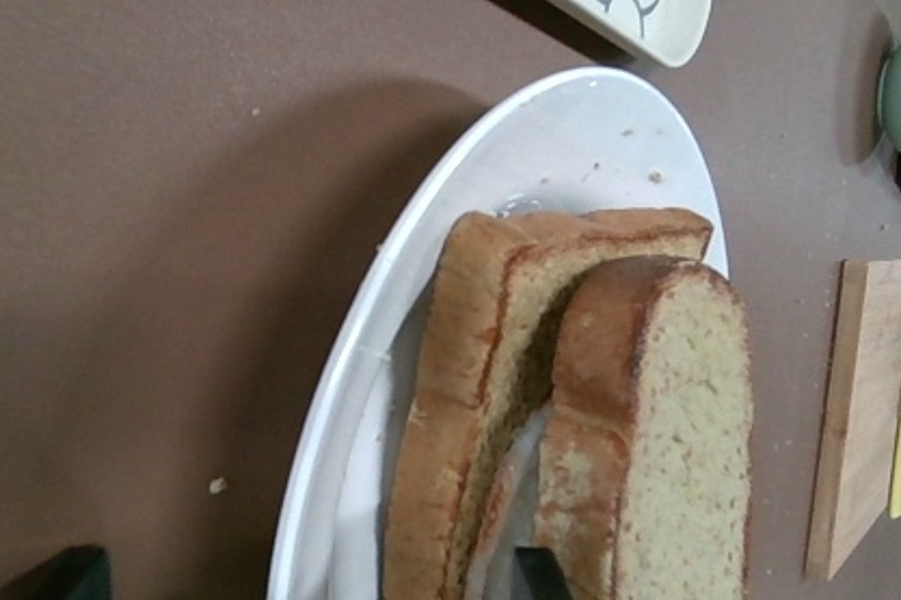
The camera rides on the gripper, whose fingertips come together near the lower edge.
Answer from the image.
- Along the approach direction, how far is the bread slice at column 508, row 275 past the fingertips?
- 1.3 cm.
- Determine if the bread slice at column 508, row 275 is positioned left of the end effector. Return a boolean.
- False
- How far is the plate at column 588, row 139 beyond where the jaws currently end, along the gripper axis?
- 5.9 cm.
- Which way should you move, and how far in each direction, so you point directly at the plate at column 588, row 139?
- Right 6.8 cm / up 8.9 cm.
- How far vertically does the bread slice at column 508, row 275 sit from the gripper's forward line, in the gripper's own frame?
- Up 5.9 cm.
